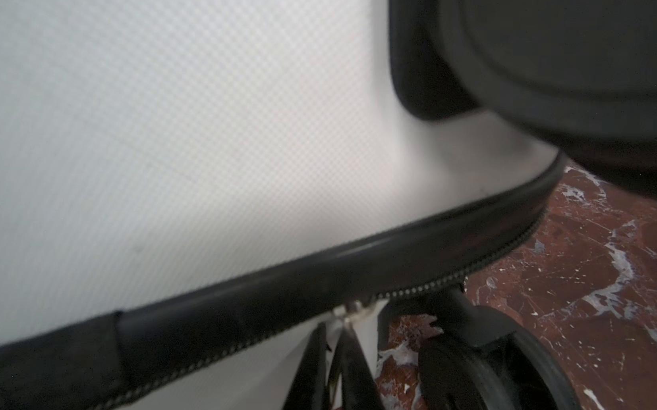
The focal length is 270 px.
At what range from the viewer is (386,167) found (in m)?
0.063

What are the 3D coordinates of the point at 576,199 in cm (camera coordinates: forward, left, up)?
(29.4, -27.9, 0.6)

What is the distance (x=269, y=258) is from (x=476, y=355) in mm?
106

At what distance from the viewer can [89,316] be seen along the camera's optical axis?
5.4 centimetres

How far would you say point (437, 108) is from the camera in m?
0.059

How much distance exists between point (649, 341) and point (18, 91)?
12.21 inches

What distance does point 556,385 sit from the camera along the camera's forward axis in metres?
0.108

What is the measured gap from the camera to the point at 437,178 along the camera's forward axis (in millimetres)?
67

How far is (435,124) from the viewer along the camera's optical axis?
63 millimetres

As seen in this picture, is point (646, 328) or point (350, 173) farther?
point (646, 328)

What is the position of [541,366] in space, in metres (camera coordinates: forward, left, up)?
(0.111, -0.088, -0.062)

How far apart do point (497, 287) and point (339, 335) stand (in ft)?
0.587

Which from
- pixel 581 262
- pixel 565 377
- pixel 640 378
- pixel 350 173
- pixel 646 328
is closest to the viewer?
pixel 350 173

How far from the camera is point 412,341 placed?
0.602ft

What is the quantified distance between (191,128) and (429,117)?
0.164ft

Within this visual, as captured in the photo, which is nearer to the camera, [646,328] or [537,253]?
[646,328]

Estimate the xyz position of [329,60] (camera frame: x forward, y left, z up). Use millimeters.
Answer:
(51, 0, 26)

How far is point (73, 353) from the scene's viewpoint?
0.176ft

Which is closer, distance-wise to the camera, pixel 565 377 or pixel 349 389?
pixel 349 389

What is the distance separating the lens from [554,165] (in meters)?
0.080

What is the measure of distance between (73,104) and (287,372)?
100 mm

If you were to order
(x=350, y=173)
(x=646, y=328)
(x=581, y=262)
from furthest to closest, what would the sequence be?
(x=581, y=262) → (x=646, y=328) → (x=350, y=173)

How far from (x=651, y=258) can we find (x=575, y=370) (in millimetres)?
151
